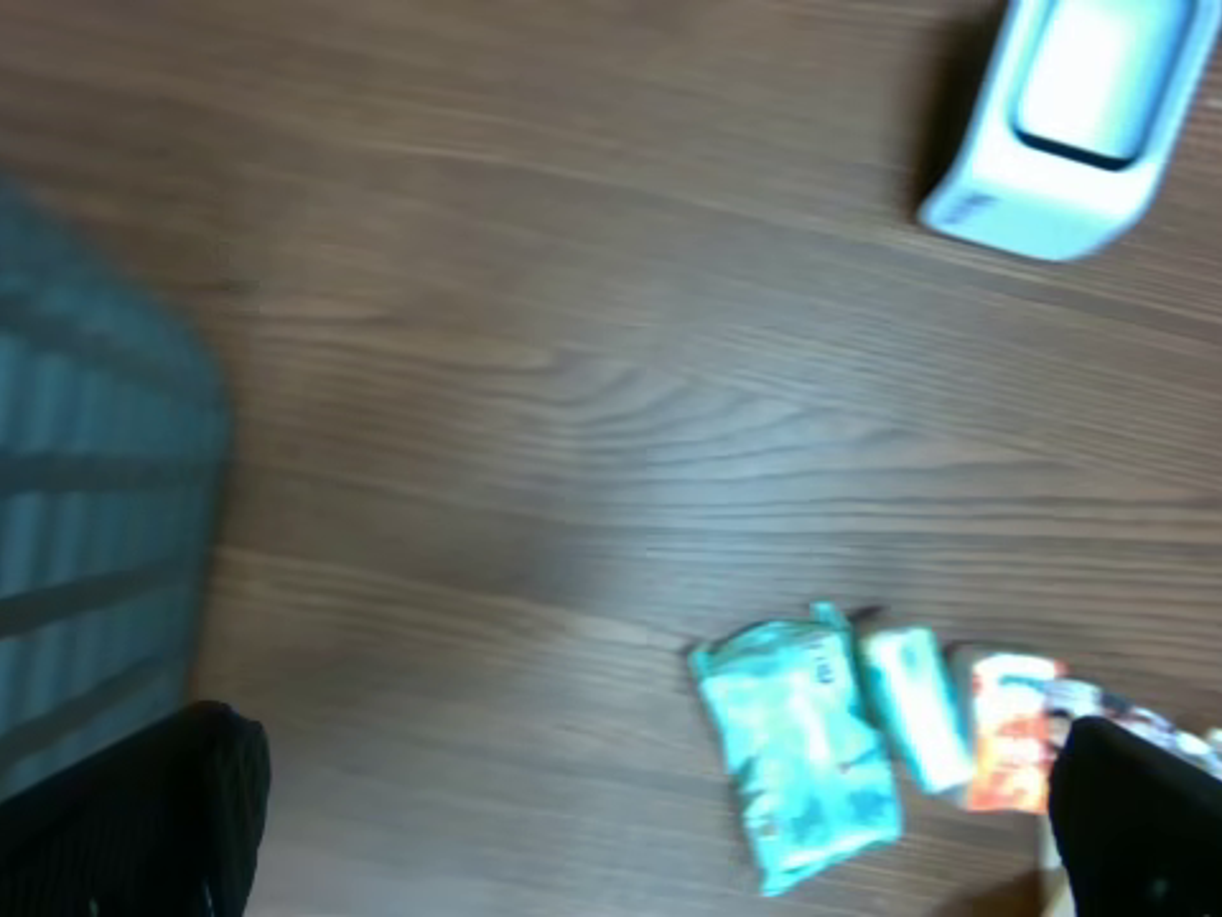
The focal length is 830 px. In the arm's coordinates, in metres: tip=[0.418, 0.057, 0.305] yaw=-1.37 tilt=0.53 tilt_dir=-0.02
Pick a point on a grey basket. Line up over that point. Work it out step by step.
Grey basket: pixel (31, 416)
Spot straight below the gripper: (565, 567)
Offset right in the picture ~ -0.135 m
Offset up in the picture ~ 0.048 m
Picture right, in the arm's axes = (cos(yaw), sin(yaw)) = (cos(-1.37), sin(-1.37)) = (0.199, -0.980)
Picture up, in the arm's axes = (-sin(yaw), cos(yaw)) = (0.980, 0.199)
Move = offset right * picture right + offset up * picture up = -0.135 * (0.199, -0.980) + 0.048 * (0.980, 0.199) = (0.020, 0.142) m
Goal = tip + move = (0.418, 0.057) + (0.020, 0.142) = (0.438, 0.199) m
Length of the move = sqrt(0.020**2 + 0.142**2) = 0.143 m
Lined up before the move (within 0.02 m)? 0.143 >= 0.02, so no
